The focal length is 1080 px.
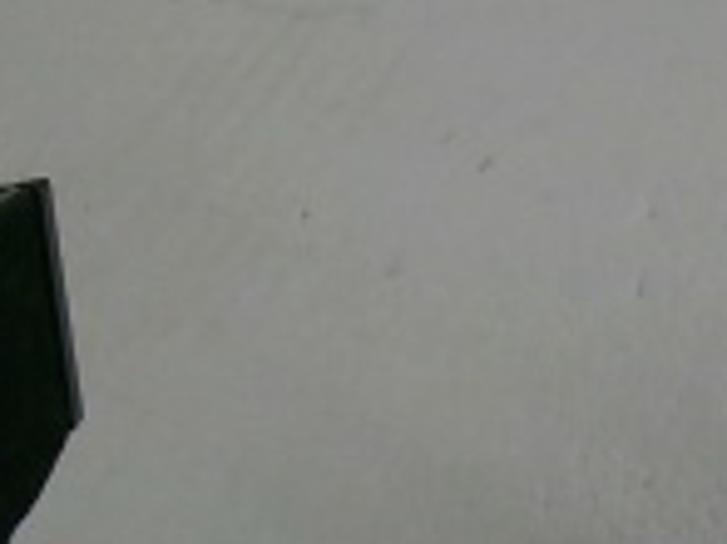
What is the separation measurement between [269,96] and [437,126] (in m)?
0.056

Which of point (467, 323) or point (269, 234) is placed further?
point (269, 234)

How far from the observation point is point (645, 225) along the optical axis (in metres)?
0.213

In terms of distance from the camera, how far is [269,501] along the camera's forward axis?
0.686 feet

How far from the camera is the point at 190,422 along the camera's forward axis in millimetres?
229

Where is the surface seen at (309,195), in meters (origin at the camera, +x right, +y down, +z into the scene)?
(-0.012, -0.019, 0.258)

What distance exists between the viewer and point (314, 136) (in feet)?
0.890

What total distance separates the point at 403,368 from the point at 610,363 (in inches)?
1.64

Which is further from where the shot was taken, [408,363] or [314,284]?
[314,284]

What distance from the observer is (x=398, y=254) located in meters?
0.235

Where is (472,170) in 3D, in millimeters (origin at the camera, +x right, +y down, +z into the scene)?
(25, -23, 242)

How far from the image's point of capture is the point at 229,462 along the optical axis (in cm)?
21.8

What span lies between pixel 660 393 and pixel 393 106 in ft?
0.359

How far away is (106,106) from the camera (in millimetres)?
316

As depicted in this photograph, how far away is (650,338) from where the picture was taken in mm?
196

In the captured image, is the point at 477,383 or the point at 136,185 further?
the point at 136,185

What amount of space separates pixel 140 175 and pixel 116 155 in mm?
14

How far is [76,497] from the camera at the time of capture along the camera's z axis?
228 millimetres

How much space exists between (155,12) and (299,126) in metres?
0.092

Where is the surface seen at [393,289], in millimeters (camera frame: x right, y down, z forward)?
(7, 3, 229)

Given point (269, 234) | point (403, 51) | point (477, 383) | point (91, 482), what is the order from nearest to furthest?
point (477, 383) → point (91, 482) → point (269, 234) → point (403, 51)

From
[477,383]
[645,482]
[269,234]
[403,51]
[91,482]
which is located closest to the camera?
[645,482]

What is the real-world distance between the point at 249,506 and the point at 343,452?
0.020 meters
